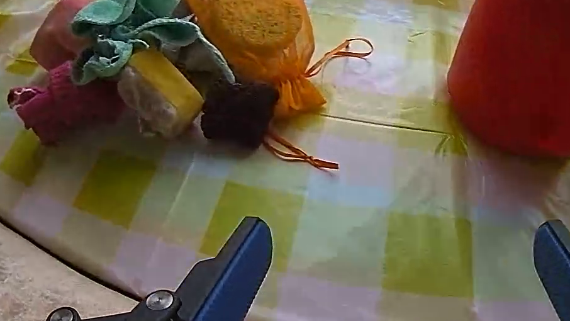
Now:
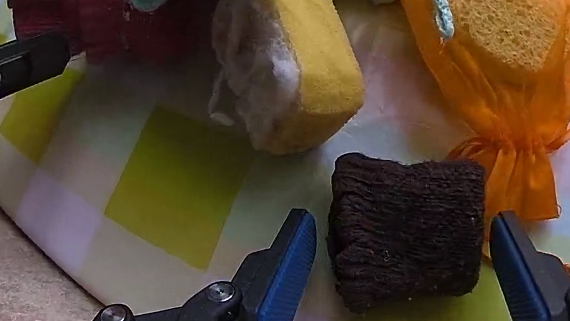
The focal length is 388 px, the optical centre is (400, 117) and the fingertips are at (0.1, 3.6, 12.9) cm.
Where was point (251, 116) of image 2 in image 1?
[162, 128]
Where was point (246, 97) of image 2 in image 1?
[156, 121]
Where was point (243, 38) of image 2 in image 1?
[142, 97]
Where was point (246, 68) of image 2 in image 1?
[149, 110]
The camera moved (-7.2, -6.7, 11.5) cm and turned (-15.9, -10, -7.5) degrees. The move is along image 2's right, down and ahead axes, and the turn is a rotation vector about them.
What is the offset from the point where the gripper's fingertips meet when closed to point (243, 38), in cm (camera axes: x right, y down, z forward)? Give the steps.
Match in image 1: (142, 97)
Lens distortion: too large to triangulate
Depth ≈ 11.4 cm
Right of the camera ≈ -5.0 cm
Down from the camera ≈ -2.5 cm
Offset = (right, down, depth) − fingertips = (-5.0, -2.5, 11.4) − (0.1, 3.6, 12.9) = (-5.1, -6.1, -1.5) cm
Between the fingers? no
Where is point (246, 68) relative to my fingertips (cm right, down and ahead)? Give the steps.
Match in image 1: (149, 110)
Lens distortion: too large to triangulate
Depth ≈ 11.4 cm
Right of the camera ≈ -4.8 cm
Down from the camera ≈ -1.5 cm
Offset = (right, down, depth) − fingertips = (-4.8, -1.5, 11.4) − (0.1, 3.6, 12.9) = (-4.9, -5.1, -1.5) cm
Between the fingers? no
